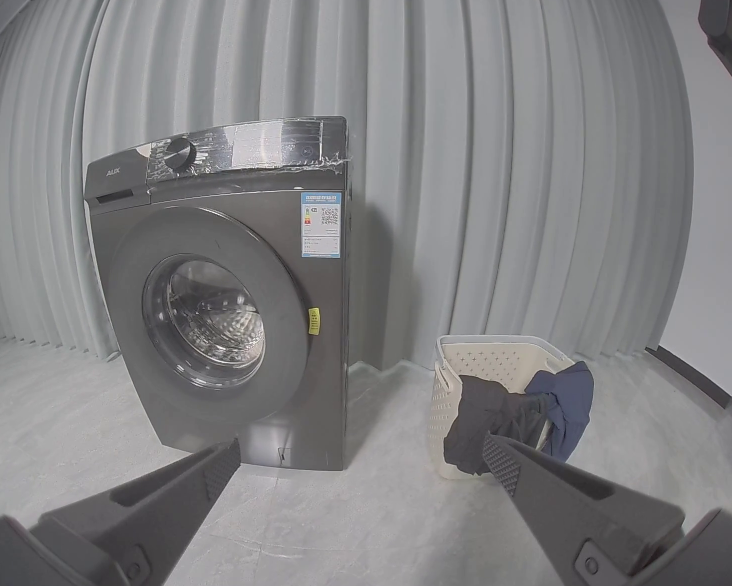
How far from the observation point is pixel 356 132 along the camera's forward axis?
868 millimetres

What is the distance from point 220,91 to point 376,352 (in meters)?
1.240

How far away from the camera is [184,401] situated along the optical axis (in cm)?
52.3

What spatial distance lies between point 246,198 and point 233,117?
662 mm

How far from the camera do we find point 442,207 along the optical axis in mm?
963

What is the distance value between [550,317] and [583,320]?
25.6cm

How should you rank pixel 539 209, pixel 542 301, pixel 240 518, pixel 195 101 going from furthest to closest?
pixel 542 301 → pixel 539 209 → pixel 195 101 → pixel 240 518

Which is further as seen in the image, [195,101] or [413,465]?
[195,101]

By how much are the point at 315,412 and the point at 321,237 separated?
0.387m

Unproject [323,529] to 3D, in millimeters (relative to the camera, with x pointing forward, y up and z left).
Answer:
(470, -559, 96)

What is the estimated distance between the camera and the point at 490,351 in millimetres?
750

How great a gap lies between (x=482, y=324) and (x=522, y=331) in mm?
305

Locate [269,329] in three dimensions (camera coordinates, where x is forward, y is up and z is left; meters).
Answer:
(0.457, -0.066, 0.176)

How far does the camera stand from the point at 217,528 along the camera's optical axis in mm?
423

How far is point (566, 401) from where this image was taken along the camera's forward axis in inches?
18.62

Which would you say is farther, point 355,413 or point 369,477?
point 355,413

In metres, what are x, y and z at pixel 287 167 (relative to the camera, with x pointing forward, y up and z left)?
(0.389, 0.204, 0.124)

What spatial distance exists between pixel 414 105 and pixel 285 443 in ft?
3.844

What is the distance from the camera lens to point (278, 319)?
1.459 feet

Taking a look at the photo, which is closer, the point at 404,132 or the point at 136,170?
the point at 136,170

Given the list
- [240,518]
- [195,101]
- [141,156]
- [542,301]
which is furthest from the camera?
[542,301]

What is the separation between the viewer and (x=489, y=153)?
2.971 feet

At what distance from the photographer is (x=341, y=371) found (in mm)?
519
